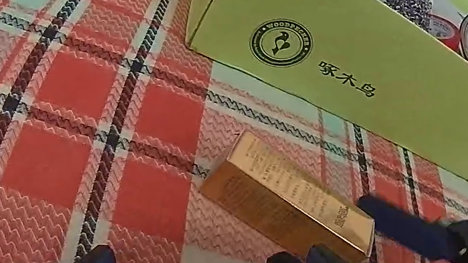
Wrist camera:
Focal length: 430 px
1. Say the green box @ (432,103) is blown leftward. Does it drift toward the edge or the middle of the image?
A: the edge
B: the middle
B
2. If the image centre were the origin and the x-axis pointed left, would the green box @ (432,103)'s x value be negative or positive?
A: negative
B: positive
A
